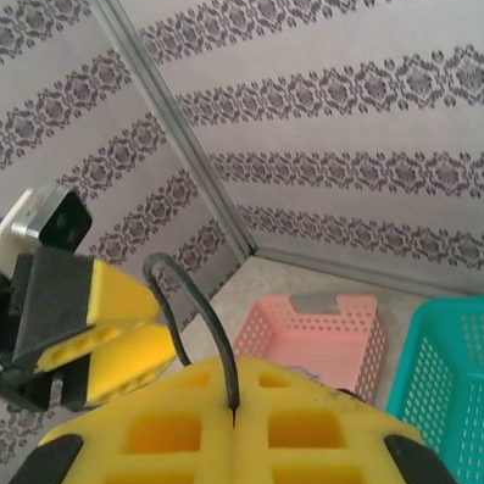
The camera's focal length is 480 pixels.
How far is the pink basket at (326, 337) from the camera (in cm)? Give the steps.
True span ≈ 21.6 cm
Edges: (253, 307), (384, 354)
Span in the image = √((384 - 253)² + (354 - 307)²) = 139 px
Depth = focal length × true span / span in the image = 480 × 21.6 / 139 = 74.6 cm
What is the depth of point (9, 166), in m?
0.776
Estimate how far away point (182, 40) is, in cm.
80.2
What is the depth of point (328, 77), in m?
0.647
